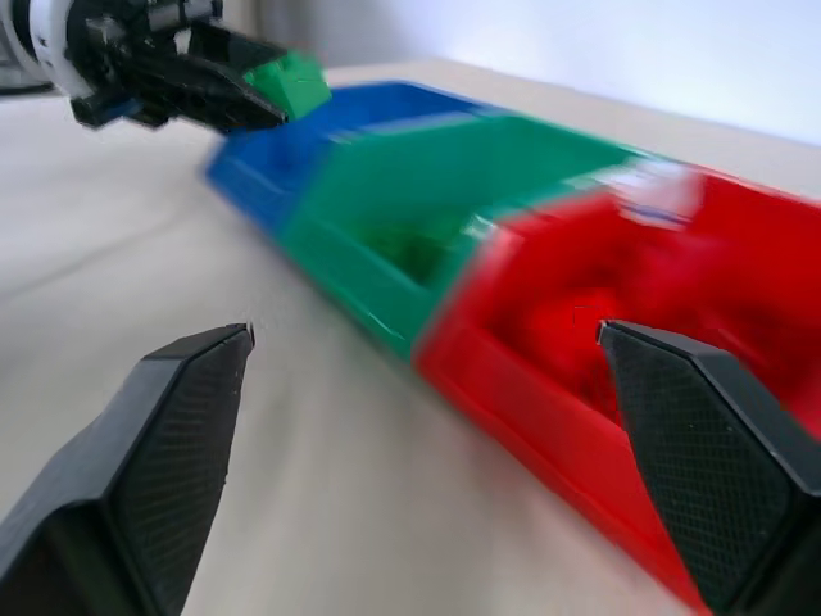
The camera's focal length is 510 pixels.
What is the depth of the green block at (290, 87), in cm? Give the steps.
Actual size ≈ 2.8 cm
Edges: (276, 59), (304, 115)
Size in the image = √((304 - 276)² + (115 - 59)²) = 63 px
Depth = focal length × actual size / size in the image = 510 × 2.8 / 63 = 22.7 cm
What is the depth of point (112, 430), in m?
0.062
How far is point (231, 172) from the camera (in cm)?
33.6
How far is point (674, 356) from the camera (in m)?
0.077
